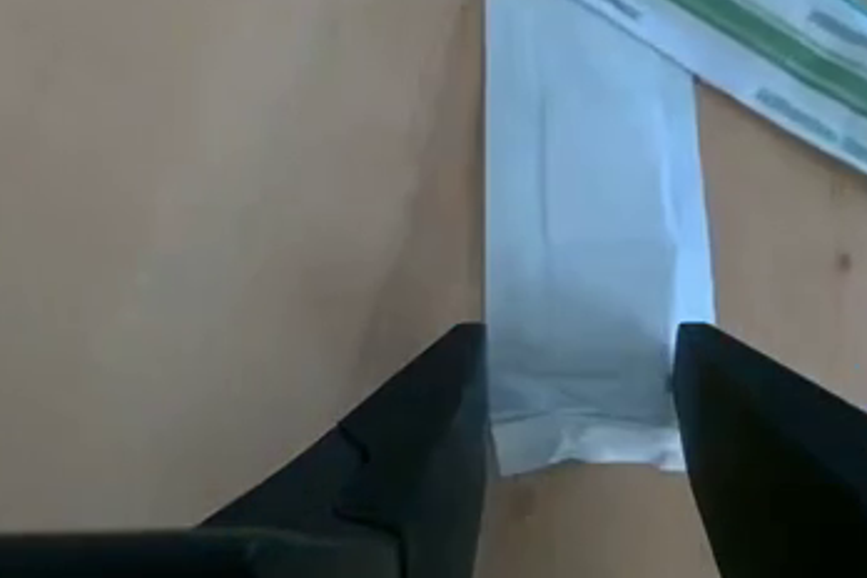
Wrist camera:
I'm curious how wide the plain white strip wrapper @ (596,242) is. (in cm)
Close to 3.4 cm.

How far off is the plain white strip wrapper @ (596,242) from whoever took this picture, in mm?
Close to 122 mm.

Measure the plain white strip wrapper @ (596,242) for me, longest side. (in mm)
Maybe 71 mm.

